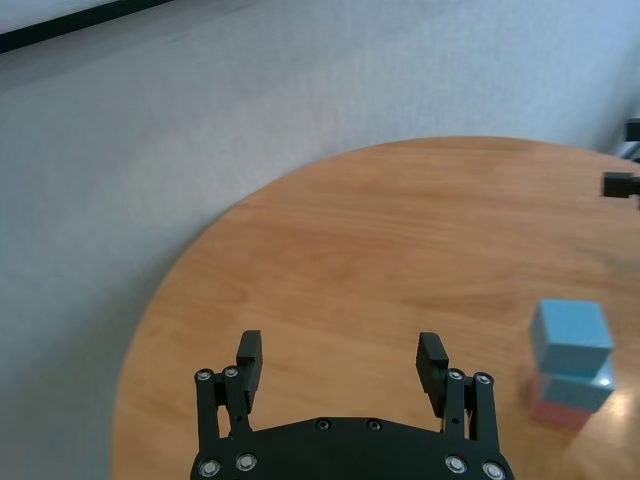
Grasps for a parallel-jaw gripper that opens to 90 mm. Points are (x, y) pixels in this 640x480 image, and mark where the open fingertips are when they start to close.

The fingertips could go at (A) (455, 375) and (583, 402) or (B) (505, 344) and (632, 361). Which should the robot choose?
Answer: B

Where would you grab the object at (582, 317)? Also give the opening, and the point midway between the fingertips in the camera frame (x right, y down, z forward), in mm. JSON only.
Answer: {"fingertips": [[510, 350], [627, 363]], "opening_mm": 62, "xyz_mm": [151, 68, 234]}

